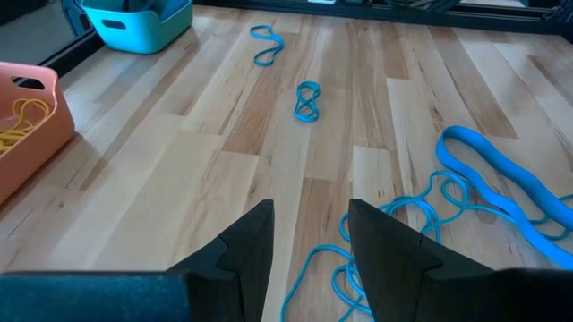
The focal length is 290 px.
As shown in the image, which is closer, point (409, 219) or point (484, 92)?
point (409, 219)

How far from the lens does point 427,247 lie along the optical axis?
6.9cm

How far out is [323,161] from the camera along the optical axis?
0.893 feet

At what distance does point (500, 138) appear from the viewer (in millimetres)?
302

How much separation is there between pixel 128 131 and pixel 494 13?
0.619m

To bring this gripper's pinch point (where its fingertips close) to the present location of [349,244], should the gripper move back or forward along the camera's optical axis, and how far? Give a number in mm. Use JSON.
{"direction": "forward", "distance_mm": 104}

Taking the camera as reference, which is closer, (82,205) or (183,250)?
(183,250)

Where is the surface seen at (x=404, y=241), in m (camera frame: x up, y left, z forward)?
(-0.019, -0.029, 0.071)

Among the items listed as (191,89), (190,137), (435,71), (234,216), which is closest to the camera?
(234,216)

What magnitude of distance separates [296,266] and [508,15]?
0.589 metres

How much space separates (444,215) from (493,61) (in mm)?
323

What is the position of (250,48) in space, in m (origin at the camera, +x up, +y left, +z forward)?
(0.169, 0.056, 0.427)

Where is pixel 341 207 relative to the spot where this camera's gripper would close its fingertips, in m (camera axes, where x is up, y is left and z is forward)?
(-0.017, -0.033, 0.126)

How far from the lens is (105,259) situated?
0.200 meters

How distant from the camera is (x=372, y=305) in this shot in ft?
0.282

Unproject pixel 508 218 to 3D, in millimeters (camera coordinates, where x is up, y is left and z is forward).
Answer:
(-44, -176, 228)

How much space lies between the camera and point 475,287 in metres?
0.045

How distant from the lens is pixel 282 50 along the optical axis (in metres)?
0.425

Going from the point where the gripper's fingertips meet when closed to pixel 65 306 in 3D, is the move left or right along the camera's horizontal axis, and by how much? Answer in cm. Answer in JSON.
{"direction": "left", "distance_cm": 3.8}

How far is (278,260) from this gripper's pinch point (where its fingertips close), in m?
0.107

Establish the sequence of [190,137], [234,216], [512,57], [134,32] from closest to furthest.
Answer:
1. [234,216]
2. [190,137]
3. [134,32]
4. [512,57]

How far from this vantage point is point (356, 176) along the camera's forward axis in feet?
0.852

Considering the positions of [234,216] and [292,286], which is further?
[234,216]

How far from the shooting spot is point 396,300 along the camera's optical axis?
0.232 feet

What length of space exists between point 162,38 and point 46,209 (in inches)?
10.85

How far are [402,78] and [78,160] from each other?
0.379m

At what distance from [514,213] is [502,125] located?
0.138 meters
